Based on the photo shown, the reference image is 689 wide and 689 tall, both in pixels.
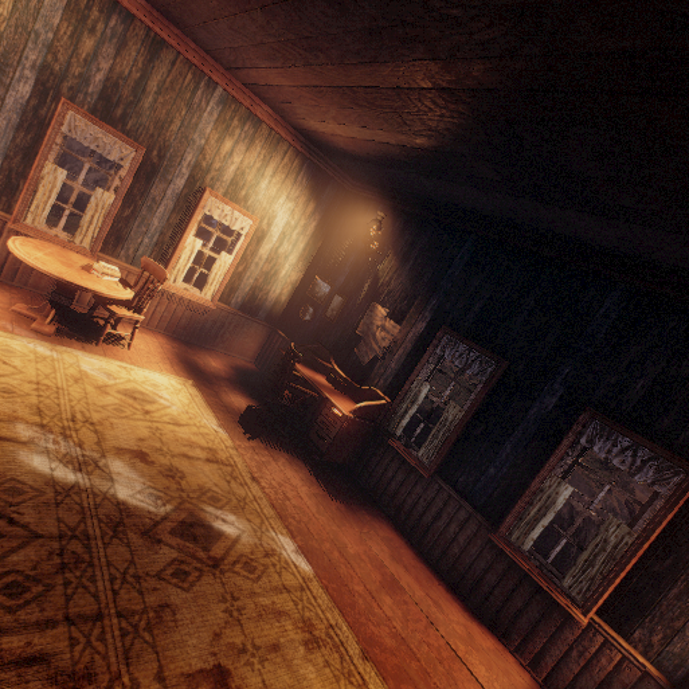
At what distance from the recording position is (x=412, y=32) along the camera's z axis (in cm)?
298

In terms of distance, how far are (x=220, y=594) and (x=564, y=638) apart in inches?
129

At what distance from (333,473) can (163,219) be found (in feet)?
14.8

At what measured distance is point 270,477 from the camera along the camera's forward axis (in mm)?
4786

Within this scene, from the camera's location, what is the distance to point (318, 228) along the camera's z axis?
807cm

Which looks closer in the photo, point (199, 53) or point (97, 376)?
point (97, 376)

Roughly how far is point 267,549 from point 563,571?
55.4 feet

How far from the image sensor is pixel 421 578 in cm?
462

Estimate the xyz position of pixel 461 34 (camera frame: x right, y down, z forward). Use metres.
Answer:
(0.71, -1.91, 2.74)

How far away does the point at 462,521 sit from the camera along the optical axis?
4956 mm

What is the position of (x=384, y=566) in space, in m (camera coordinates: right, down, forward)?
(0.41, 2.31, 4.44)

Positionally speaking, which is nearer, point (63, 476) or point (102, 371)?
point (63, 476)

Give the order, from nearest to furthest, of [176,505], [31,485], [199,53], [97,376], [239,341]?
[31,485] → [176,505] → [97,376] → [199,53] → [239,341]

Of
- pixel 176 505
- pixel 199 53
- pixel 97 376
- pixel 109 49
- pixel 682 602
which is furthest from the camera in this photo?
pixel 199 53

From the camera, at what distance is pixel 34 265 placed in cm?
442

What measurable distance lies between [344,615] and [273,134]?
258 inches

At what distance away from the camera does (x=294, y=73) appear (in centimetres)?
474

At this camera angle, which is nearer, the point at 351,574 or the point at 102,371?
the point at 351,574

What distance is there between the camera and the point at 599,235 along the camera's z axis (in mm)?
4412

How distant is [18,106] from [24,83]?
27cm

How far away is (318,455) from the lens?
5735mm

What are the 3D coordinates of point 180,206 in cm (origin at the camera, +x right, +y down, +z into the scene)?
(-251, -209, 647)

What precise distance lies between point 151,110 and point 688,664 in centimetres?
812
